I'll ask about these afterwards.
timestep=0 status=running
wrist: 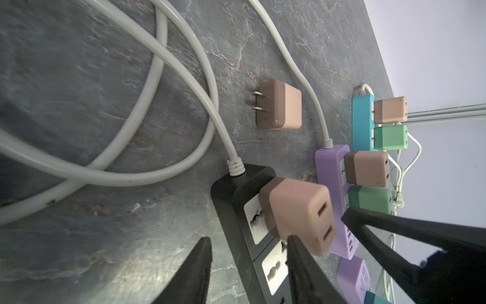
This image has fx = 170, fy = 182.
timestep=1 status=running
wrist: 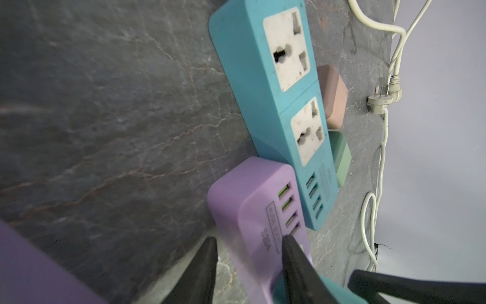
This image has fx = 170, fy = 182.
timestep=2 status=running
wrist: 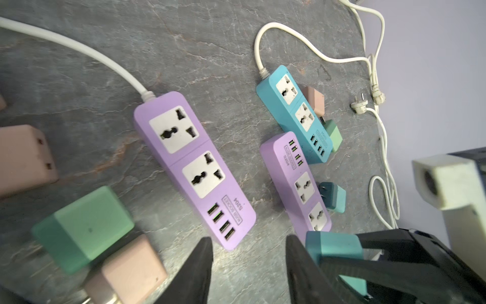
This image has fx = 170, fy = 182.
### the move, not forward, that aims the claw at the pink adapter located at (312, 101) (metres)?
0.117 m right / 0.025 m up

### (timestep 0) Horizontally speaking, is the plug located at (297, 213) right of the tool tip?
Yep

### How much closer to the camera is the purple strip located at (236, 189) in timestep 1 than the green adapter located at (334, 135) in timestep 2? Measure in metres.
0.220 m

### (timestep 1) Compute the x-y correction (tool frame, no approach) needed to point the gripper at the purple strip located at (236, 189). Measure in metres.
0.004 m left / 0.028 m up

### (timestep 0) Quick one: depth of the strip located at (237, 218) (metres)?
0.122 m

